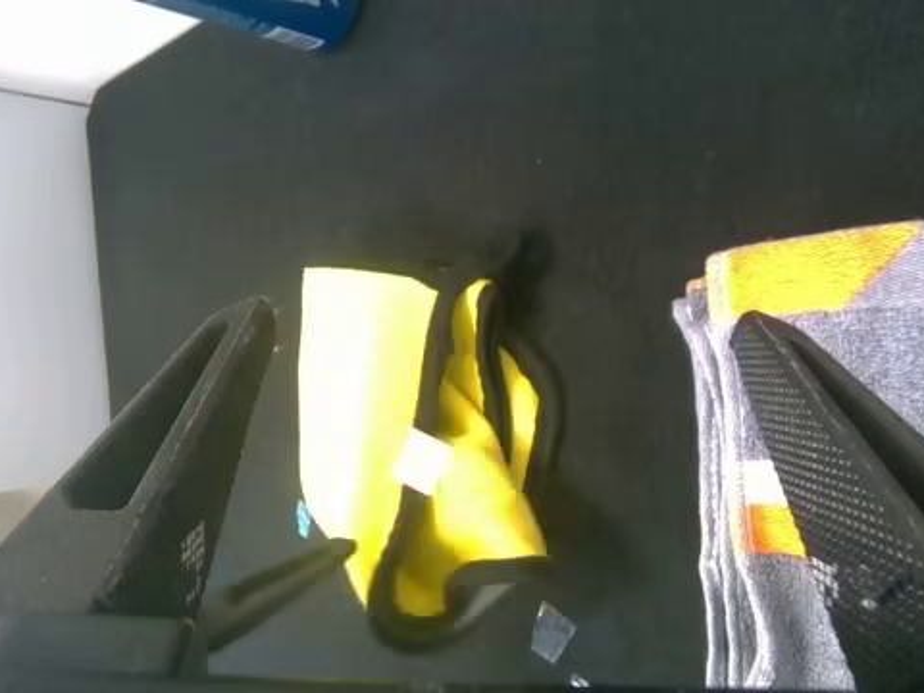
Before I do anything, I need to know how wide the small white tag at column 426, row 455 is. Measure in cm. 2.3cm
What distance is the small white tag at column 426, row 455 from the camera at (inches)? 11.2in
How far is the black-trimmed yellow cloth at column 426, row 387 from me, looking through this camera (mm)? 290mm
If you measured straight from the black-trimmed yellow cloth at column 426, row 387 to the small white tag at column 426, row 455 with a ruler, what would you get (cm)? 3.1cm
